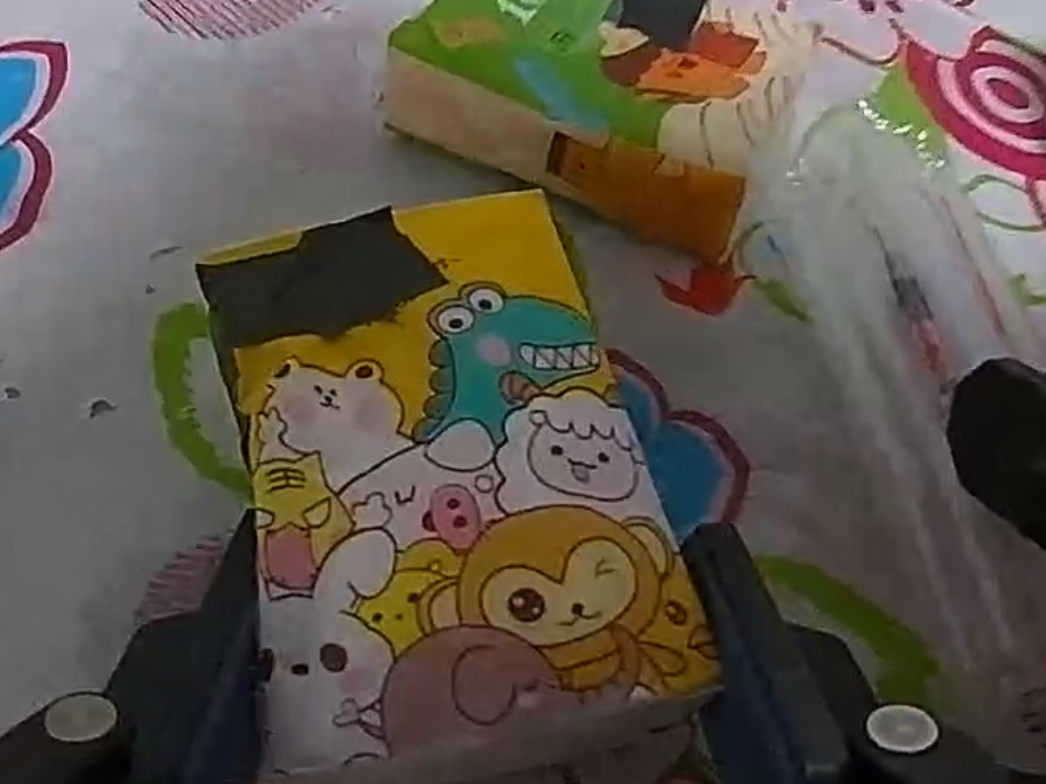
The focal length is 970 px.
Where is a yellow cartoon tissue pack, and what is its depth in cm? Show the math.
Position in the image: (468, 569)
Endpoints: (255, 520), (644, 460)
Apparent size = √((644 - 255)² + (520 - 460)²) = 394 px
Physical size ≈ 4.5 cm
Depth = focal length · physical size / apparent size = 970 · 4.5 / 394 = 11.1 cm
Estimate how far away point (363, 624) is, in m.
0.10
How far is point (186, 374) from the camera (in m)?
0.16
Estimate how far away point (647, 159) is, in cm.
16.3
